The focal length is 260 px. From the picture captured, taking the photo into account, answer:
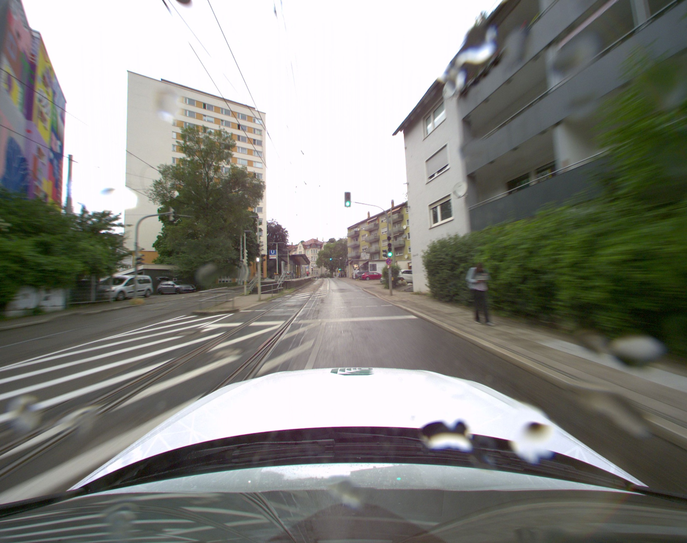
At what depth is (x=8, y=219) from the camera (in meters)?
12.0

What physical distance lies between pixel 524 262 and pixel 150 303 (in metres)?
19.9

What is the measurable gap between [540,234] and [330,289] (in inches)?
729

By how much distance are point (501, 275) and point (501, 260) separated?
0.63m

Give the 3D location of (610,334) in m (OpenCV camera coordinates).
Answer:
(4.97, 1.20, 4.88)

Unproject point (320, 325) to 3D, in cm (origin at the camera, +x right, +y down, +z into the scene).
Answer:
(-81, 160, 754)

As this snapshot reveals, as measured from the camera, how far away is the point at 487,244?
775 centimetres

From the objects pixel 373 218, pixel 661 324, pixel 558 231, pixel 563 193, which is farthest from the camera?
pixel 373 218

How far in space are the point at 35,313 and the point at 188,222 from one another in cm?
1839

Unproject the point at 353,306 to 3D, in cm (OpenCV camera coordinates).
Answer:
(22, 161, 1158)

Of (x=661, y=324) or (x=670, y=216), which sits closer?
(x=670, y=216)

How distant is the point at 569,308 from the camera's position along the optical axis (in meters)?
5.31

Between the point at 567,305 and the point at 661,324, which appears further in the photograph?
the point at 567,305

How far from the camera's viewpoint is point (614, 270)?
4.33m

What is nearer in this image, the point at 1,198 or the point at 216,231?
the point at 1,198

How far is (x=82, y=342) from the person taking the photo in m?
6.61

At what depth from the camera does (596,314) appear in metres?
4.58

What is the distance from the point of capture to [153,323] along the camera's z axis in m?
8.88

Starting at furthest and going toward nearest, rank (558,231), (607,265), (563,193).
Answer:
(563,193), (558,231), (607,265)

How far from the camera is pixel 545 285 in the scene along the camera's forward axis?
6108 millimetres

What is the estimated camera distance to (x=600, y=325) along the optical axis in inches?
201

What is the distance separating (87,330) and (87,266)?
9094 mm

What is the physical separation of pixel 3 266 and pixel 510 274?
720 inches
